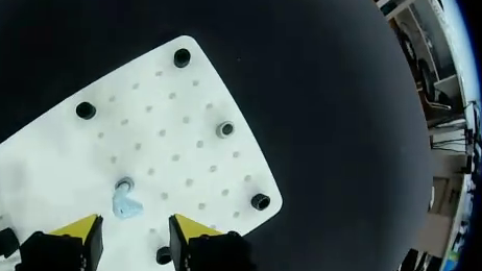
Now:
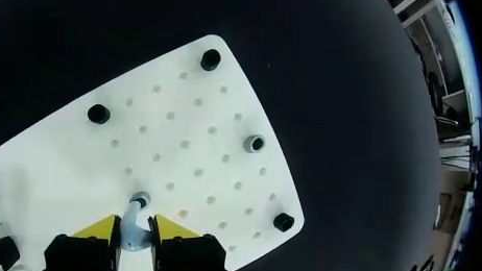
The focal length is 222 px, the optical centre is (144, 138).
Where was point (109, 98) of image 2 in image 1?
[94, 96]
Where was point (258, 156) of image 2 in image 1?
[230, 141]
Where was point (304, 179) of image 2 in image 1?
[278, 162]
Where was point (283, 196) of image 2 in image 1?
[258, 177]
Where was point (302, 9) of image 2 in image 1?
[272, 5]
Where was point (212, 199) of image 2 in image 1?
[190, 182]
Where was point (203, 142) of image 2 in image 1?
[179, 130]
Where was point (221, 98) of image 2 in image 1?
[194, 91]
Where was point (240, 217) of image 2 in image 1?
[217, 198]
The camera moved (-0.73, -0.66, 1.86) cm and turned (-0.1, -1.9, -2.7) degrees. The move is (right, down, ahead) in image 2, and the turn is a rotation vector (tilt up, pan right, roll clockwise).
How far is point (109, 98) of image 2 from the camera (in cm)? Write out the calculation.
Match in image 1: (94, 96)
Lens distortion: small
Without the rotation = (94, 96) rotated by (0.1, 1.9, 2.7) degrees = (104, 94)
Disparity in x = 104 - 109 = -5 px, too small to triangulate
Depth ≈ 14.4 cm
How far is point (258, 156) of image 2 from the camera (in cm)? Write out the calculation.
Match in image 1: (230, 141)
Lens distortion: too large to triangulate
Depth ≈ 13.1 cm
